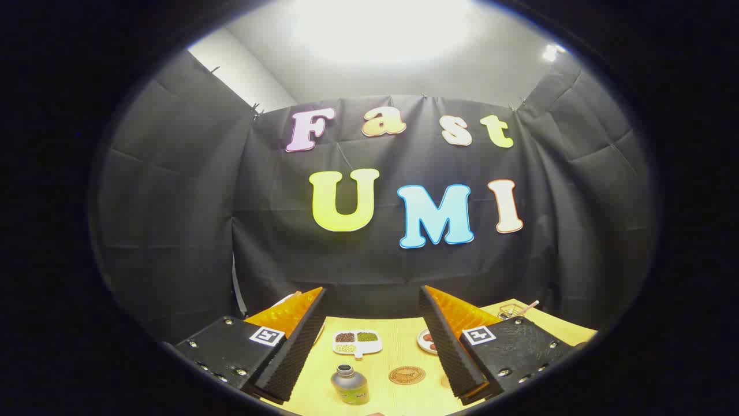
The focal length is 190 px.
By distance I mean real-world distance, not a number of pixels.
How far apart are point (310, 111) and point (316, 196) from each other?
0.61 m

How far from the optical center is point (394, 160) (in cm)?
79.7

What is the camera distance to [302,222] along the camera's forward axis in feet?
2.44

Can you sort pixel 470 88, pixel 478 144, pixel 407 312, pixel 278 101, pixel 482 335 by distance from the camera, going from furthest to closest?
pixel 278 101, pixel 470 88, pixel 478 144, pixel 407 312, pixel 482 335

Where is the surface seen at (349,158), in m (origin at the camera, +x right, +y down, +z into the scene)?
(-0.115, -0.292, 0.810)

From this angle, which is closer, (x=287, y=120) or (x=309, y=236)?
(x=309, y=236)

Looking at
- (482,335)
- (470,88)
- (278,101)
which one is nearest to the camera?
(482,335)

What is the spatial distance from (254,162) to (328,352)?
3.284 feet

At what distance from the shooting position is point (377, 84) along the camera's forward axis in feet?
4.97

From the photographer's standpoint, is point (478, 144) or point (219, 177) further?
point (478, 144)

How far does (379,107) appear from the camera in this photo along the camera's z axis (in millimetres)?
881

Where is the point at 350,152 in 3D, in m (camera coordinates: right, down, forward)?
(-0.115, -0.328, 0.817)

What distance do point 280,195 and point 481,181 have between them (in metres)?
0.93

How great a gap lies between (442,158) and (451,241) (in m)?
0.43

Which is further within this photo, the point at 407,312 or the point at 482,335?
the point at 407,312

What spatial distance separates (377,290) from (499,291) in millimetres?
564

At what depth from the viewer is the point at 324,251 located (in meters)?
0.72

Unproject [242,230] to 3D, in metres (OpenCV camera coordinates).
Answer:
(-0.627, 0.080, 0.737)

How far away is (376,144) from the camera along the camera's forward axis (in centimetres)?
82.2

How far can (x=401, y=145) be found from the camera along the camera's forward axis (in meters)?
0.81

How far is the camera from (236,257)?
711mm

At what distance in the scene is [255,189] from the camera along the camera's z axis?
77.6cm

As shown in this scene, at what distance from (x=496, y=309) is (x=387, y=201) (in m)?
0.67
